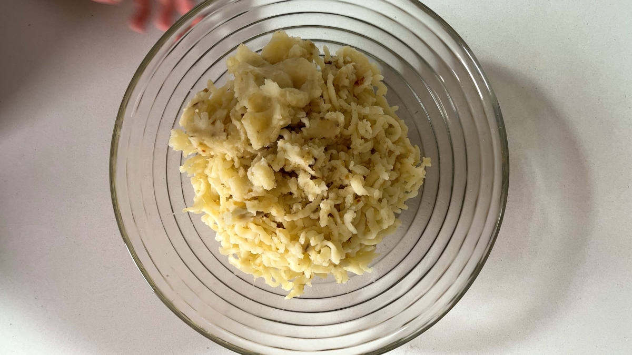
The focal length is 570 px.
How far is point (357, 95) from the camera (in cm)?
33.5
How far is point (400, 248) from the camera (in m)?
0.386
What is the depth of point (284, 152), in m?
0.308
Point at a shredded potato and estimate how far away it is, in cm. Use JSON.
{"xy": [298, 162], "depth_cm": 30.6}
